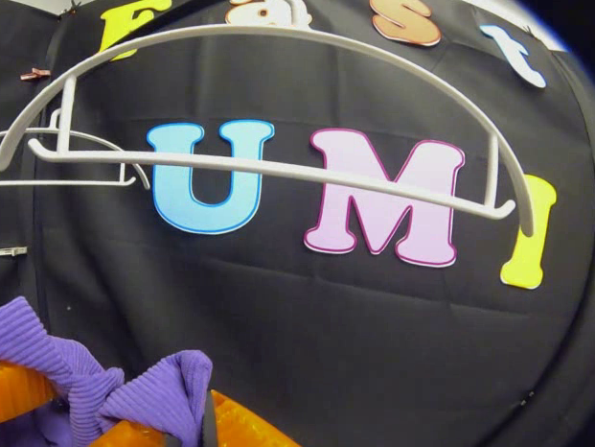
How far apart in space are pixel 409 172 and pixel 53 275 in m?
1.051

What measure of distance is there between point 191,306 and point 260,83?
26.15 inches

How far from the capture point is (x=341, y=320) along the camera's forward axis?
0.686 m

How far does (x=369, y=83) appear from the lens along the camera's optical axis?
65.0cm

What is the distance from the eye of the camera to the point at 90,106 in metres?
0.704

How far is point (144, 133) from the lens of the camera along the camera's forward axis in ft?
2.348

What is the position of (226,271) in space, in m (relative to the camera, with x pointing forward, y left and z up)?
(0.719, 0.169, -0.133)

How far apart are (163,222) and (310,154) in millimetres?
417

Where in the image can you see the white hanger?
(262, 108)

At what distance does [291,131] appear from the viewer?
0.682 m

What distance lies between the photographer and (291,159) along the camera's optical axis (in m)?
0.685

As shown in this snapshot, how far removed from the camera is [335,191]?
68.7cm

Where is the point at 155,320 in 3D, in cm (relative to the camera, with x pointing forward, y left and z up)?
(73.1, 37.5, -30.3)

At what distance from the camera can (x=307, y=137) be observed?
2.228 ft

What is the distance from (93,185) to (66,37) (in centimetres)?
68.0
